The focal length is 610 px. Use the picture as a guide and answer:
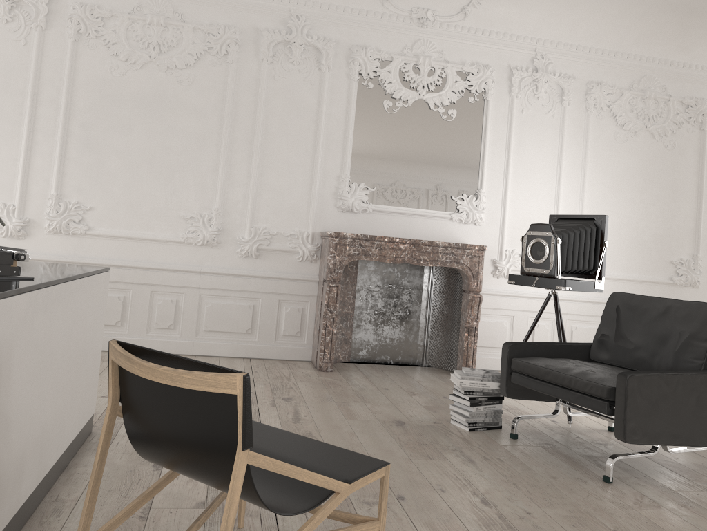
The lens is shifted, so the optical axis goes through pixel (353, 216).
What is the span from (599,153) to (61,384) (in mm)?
5716

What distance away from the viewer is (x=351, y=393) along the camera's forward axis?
185 inches

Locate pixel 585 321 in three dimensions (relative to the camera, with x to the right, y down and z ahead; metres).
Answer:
(2.44, 1.10, 6.42)

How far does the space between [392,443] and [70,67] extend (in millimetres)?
4299

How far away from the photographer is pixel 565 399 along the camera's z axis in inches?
136

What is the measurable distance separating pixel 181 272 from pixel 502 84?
147 inches

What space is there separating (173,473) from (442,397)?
312 cm

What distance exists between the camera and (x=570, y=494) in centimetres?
298

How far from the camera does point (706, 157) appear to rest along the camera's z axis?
6779 mm

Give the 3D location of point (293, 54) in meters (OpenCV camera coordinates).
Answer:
(-0.58, -1.56, 5.89)

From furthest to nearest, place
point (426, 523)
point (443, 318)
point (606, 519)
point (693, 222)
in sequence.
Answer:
point (693, 222) > point (443, 318) > point (606, 519) > point (426, 523)

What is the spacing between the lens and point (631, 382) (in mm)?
3111

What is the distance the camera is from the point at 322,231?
5.77m

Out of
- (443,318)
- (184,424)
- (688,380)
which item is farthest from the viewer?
(443,318)

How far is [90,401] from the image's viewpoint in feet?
10.4

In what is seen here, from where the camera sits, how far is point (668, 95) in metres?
6.69

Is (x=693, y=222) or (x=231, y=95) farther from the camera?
(x=693, y=222)

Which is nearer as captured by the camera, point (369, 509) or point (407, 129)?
point (369, 509)

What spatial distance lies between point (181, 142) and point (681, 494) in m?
4.66

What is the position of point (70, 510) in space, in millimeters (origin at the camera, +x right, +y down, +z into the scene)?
(-1094, 1133, 2356)

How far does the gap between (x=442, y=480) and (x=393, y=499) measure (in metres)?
0.39

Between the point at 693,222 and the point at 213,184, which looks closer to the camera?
the point at 213,184

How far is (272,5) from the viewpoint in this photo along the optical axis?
587cm
